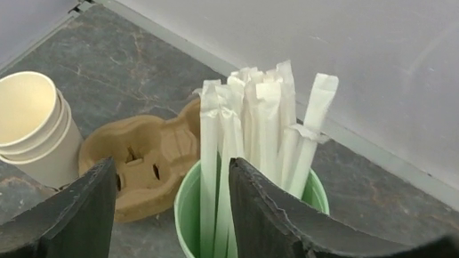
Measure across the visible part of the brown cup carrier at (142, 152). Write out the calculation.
True span ~ 10.8 cm
Endpoints: (133, 116), (159, 212)
Span in the image = sqrt((159 - 133)**2 + (212 - 116)**2) = 99 px
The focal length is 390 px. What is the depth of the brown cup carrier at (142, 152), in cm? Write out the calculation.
Depth = focal length * true span / span in the image = 390 * 10.8 / 99 = 42.5 cm
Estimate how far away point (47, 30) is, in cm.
67.0
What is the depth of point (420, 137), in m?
0.400
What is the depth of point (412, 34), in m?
0.329
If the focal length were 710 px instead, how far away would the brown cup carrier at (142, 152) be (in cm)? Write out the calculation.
Depth = focal length * true span / span in the image = 710 * 10.8 / 99 = 77.5 cm
